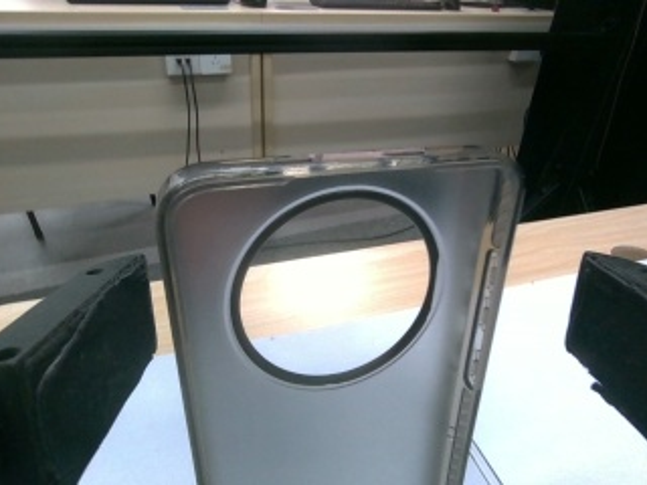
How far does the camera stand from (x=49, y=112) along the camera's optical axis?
43.18 inches

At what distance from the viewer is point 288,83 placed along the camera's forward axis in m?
1.32

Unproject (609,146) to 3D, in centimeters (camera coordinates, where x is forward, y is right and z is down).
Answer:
(139.0, 90.2, -30.3)

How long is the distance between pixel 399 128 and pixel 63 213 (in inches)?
54.88

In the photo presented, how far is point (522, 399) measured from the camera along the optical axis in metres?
0.24

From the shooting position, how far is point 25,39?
70.8cm

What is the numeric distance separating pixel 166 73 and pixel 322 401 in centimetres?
122.4

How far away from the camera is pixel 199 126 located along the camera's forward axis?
1.26 metres

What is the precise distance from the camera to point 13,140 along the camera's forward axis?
1095 millimetres

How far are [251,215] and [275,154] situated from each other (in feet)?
4.50

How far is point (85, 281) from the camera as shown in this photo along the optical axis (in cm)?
7.7

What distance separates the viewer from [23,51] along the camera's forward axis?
0.71 meters

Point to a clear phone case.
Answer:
(332,433)

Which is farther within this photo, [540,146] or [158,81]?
[540,146]

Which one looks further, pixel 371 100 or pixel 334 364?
pixel 371 100

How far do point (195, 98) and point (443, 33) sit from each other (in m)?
0.67

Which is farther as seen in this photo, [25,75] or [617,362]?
[25,75]

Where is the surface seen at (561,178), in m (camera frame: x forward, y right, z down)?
(1.398, 0.753, -0.202)
